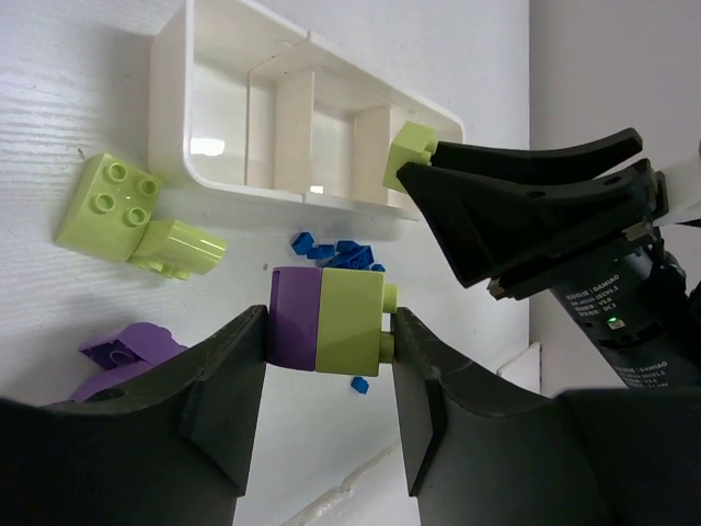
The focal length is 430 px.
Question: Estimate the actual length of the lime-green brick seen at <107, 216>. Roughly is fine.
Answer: around 5 centimetres

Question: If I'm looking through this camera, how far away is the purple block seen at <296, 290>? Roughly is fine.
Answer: Somewhere near 13 centimetres.

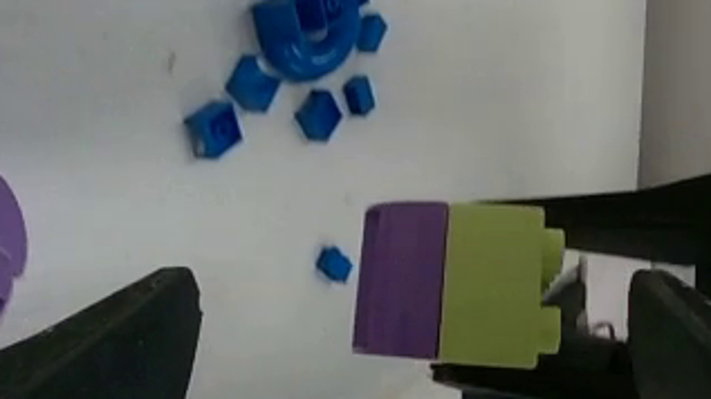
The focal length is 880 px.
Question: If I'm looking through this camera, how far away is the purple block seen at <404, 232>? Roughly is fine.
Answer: Somewhere near 18 centimetres.

